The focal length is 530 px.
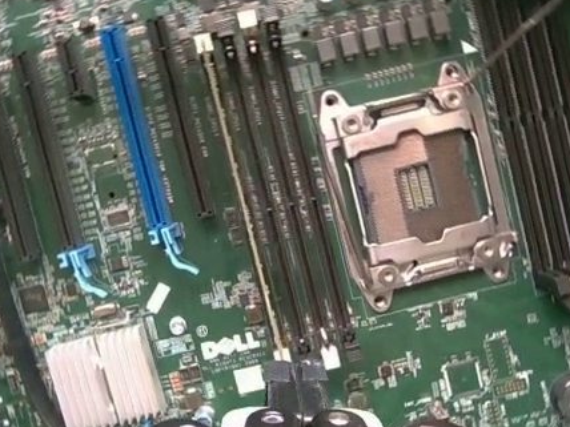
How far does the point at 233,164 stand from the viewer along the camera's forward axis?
0.774 feet

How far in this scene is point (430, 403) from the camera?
0.818 ft

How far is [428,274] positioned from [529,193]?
59mm

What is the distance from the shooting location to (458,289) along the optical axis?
247mm

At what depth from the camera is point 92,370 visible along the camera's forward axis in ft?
0.754

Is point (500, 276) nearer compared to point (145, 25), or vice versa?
point (145, 25)

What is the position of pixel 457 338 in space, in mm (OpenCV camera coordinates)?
(80, 58, 248)

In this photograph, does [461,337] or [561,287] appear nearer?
[561,287]

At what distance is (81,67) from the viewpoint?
0.226 m

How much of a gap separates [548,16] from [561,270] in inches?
4.53

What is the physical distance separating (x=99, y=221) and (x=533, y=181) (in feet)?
0.656

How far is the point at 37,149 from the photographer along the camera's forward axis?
0.226m

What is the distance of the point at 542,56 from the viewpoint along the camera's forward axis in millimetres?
238

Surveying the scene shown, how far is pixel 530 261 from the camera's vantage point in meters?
0.247

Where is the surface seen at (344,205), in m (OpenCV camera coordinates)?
(0.027, -0.004, 0.239)

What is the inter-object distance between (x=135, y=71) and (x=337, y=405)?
0.180 meters
